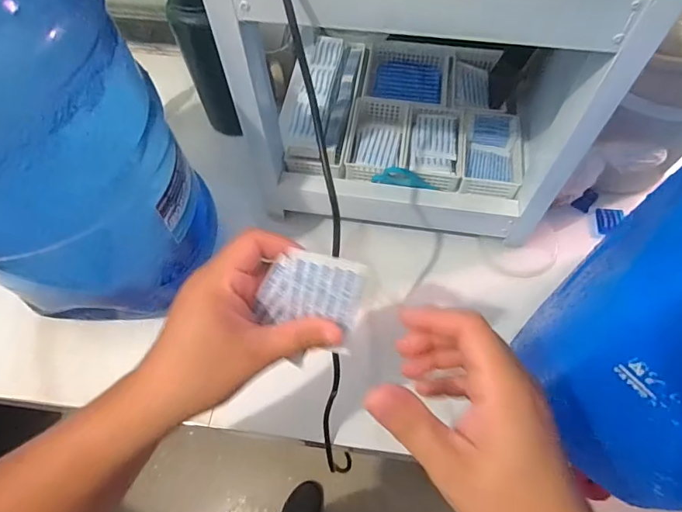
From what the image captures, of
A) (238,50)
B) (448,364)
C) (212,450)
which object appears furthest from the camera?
(212,450)

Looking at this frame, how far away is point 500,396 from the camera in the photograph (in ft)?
0.771

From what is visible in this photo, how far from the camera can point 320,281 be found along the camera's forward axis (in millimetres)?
283

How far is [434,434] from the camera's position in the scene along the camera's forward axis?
238 millimetres

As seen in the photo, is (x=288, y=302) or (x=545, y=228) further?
(x=545, y=228)

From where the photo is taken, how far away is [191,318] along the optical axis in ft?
0.930

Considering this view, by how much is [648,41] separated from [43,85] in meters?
0.436

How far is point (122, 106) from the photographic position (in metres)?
0.380

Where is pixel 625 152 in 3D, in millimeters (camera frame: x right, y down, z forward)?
(348, -126, 536)

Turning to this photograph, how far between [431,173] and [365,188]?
0.280 ft

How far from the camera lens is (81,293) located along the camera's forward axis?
1.775 feet

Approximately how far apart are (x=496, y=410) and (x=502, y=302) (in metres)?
0.361

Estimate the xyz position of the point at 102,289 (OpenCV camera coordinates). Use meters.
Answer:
(-0.285, 0.040, 0.550)

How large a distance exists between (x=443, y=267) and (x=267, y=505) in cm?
103.0

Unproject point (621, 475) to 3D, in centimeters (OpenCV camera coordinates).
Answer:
(21.7, 17.0, 34.3)

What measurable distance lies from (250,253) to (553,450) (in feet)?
0.672

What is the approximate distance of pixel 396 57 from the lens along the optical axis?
2.243 feet

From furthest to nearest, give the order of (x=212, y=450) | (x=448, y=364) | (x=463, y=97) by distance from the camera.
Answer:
(x=212, y=450) → (x=463, y=97) → (x=448, y=364)

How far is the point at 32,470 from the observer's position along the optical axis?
283 millimetres

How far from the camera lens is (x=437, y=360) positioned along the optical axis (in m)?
0.300

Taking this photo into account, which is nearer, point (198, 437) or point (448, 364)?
point (448, 364)

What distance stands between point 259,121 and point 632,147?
1.440 feet
